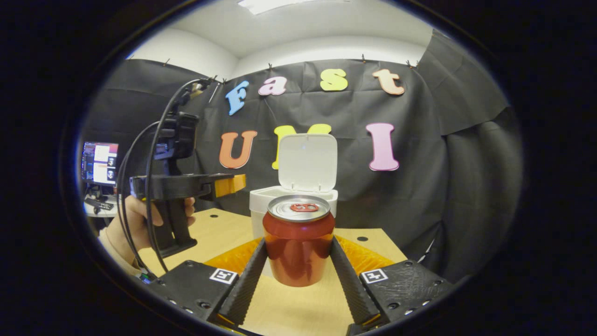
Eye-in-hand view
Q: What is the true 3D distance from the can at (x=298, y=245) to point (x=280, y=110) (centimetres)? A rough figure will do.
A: roughly 97 cm
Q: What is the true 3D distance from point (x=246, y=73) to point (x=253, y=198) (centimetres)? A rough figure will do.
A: roughly 150 cm
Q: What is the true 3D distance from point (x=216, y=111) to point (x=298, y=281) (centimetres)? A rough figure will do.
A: roughly 136 cm
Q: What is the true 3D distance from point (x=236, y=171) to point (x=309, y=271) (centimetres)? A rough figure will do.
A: roughly 95 cm
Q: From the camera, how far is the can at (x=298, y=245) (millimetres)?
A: It's roughly 96 mm from the lens.
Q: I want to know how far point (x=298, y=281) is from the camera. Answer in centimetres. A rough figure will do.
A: 11 cm, roughly.
